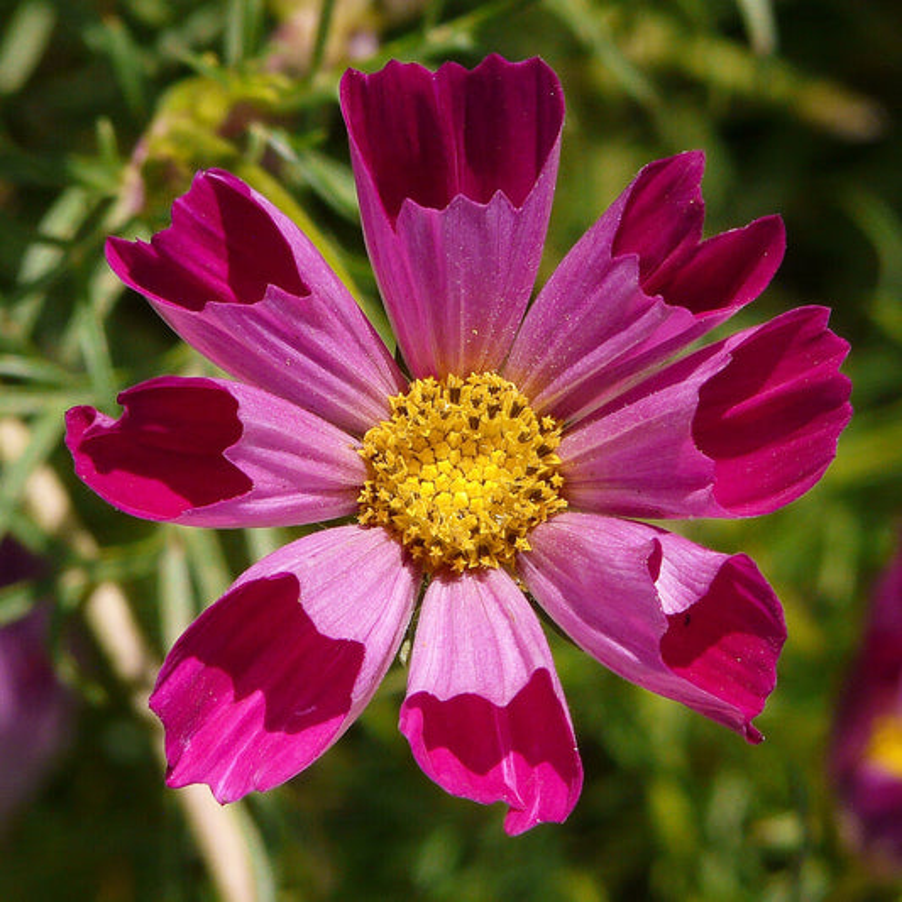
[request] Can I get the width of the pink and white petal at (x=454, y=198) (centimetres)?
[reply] 1.6 centimetres.
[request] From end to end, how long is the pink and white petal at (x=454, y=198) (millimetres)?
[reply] 26 millimetres.
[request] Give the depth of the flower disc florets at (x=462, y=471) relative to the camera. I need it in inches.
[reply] 7.1 inches.
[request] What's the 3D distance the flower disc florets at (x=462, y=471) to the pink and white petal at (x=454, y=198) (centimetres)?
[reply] 2.7 centimetres.
